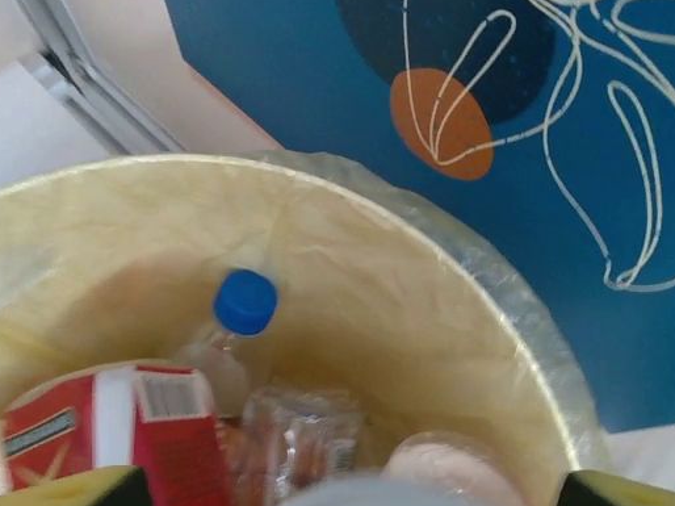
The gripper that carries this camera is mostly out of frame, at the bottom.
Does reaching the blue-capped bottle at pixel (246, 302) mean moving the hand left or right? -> Left.
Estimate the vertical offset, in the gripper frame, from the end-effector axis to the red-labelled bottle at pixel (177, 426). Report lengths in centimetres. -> 5.3 cm down.
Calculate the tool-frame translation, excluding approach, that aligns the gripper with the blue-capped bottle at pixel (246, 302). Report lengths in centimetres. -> 5.1 cm left, 3.9 cm down.
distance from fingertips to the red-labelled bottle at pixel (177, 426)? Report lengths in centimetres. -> 11.6 cm.
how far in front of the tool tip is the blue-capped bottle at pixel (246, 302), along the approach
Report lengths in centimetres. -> 15.7 cm.
